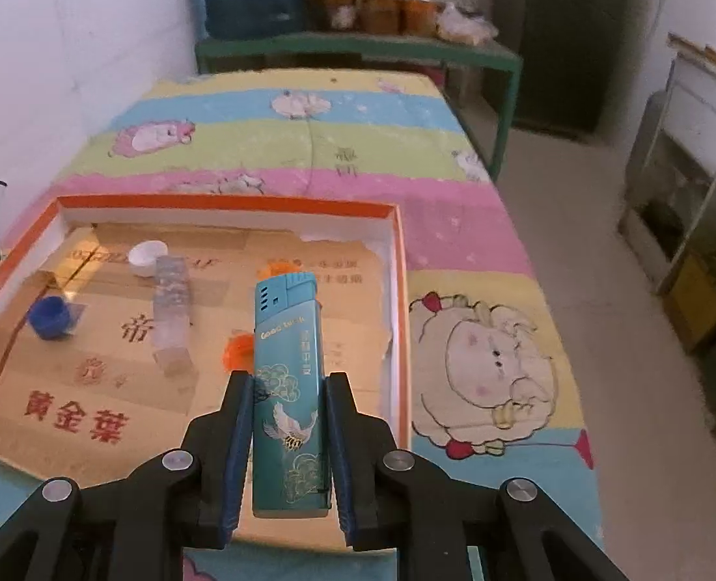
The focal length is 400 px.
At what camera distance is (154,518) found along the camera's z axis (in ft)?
0.186

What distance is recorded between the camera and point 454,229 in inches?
12.99

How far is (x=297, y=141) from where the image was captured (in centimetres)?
42.1

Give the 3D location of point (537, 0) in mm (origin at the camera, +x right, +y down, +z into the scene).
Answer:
(888, -1277, 1341)

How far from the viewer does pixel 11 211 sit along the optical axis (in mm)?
304

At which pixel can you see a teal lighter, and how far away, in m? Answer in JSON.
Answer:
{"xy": [287, 387], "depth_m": 0.117}

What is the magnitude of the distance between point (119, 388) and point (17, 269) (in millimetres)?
157

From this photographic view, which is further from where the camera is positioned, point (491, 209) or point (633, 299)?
point (633, 299)

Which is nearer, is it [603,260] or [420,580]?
[420,580]

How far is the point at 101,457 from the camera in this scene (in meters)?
0.170

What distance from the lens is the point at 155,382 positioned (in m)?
0.204

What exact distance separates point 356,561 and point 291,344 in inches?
4.52

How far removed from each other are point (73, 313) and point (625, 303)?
51.60 inches

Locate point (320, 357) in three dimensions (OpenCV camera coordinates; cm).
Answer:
(-1.1, 2.1, 12.4)

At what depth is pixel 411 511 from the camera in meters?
0.067

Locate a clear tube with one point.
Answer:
(172, 312)

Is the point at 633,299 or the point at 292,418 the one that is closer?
the point at 292,418

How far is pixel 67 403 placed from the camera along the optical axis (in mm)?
185

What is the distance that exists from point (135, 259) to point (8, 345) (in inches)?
4.64
